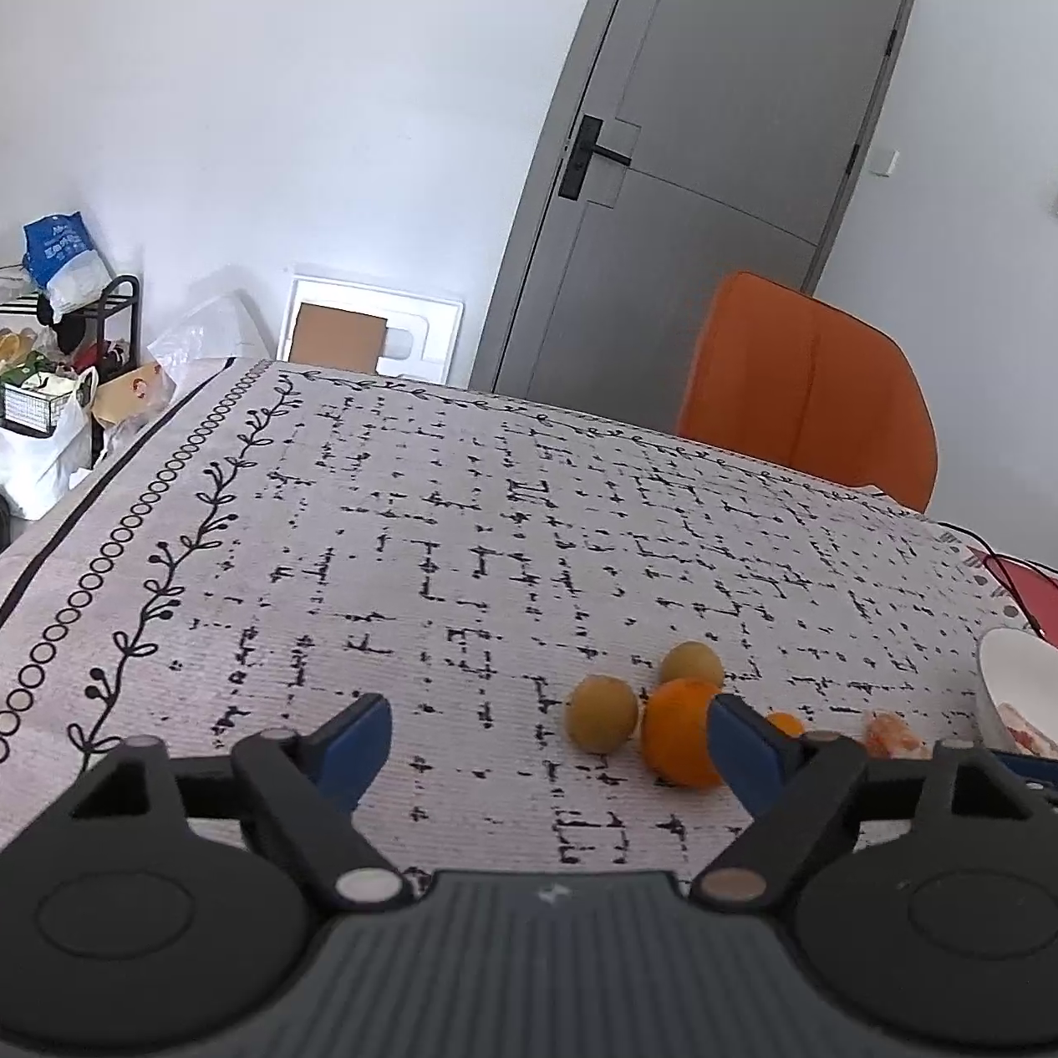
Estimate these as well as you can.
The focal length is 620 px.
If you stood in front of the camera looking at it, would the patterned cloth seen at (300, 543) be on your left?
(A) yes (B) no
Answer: (B)
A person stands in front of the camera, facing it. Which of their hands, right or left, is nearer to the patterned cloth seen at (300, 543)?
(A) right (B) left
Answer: (A)
